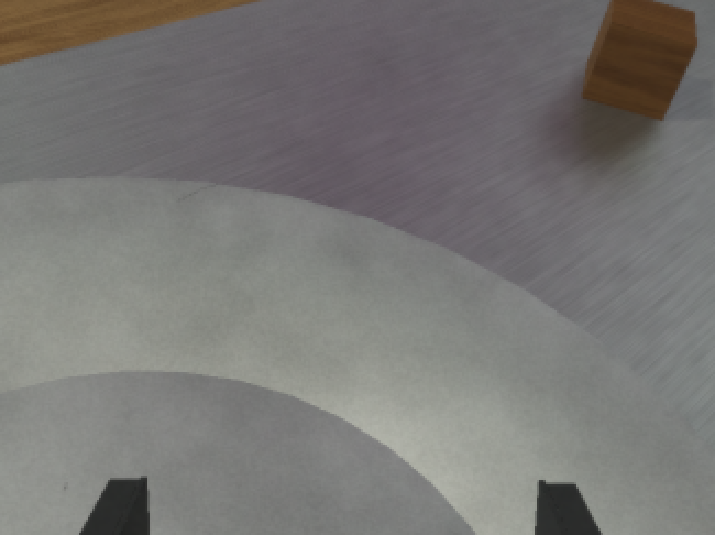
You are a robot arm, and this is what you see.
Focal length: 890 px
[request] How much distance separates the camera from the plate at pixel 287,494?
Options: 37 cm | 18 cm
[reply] 18 cm
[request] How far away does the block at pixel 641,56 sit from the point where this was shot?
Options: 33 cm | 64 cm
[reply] 33 cm
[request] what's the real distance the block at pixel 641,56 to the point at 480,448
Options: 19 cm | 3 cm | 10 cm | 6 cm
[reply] 19 cm
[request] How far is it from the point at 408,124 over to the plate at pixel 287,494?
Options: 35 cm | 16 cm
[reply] 16 cm
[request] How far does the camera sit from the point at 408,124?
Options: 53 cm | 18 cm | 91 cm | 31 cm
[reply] 31 cm
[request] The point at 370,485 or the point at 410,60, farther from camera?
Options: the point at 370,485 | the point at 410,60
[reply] the point at 410,60
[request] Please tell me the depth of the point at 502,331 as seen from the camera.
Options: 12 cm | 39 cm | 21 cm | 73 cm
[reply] 21 cm
